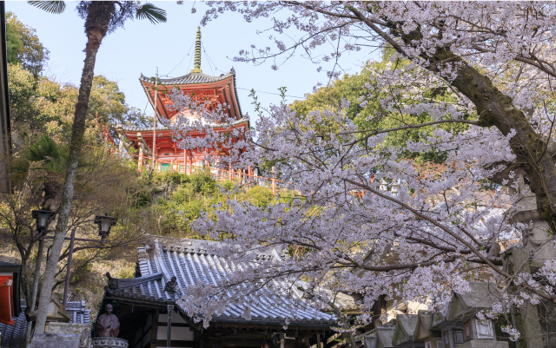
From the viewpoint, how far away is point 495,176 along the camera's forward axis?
5.30m

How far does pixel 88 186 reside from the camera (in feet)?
38.2

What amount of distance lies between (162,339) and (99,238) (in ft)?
35.0

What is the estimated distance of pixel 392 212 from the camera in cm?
471

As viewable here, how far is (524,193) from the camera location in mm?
5277

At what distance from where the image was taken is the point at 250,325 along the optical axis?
872cm

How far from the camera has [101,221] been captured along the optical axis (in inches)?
346

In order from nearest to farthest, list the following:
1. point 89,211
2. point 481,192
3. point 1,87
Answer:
point 481,192
point 1,87
point 89,211

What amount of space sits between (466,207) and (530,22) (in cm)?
210

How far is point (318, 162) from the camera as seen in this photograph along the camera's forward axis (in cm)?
489

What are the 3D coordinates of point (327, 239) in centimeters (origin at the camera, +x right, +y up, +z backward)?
(60, -81, -534)

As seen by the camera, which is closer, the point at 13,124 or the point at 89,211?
the point at 89,211

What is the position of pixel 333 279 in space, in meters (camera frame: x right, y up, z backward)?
(0.90, -1.72, -7.05)

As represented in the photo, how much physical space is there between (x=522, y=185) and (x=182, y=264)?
8682mm

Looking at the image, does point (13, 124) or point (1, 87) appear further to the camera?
point (13, 124)

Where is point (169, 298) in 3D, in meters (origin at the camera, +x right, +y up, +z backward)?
(-2.11, -2.44, -8.48)

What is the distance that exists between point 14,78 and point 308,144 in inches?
990

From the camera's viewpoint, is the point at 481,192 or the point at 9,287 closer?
the point at 481,192

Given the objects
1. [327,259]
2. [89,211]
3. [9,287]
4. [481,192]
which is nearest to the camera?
[327,259]

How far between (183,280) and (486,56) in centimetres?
854

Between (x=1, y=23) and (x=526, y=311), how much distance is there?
863 centimetres

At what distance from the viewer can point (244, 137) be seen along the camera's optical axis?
5.04 m

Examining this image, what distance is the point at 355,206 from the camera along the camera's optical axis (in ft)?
17.3
